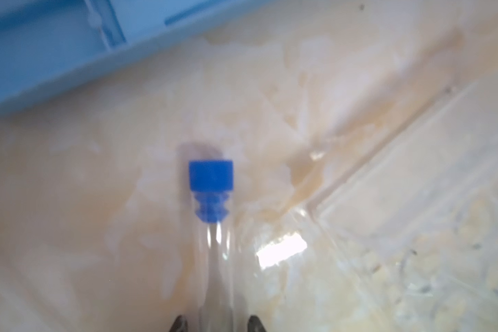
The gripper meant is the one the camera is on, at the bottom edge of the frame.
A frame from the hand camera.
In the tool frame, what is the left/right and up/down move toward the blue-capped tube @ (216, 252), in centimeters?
The gripper should go 0.1 centimeters right and 2.7 centimeters up.

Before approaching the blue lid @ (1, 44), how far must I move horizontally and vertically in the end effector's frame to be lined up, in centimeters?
Aligning the claw with the blue lid @ (1, 44) in the gripper's frame takes 6.7 centimeters left and 9.5 centimeters up.

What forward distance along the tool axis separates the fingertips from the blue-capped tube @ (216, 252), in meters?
Roughly 0.013 meters ahead of the tips.

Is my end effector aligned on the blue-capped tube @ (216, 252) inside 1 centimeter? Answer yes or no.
no

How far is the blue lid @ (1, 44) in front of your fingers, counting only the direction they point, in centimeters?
2.6 centimeters.

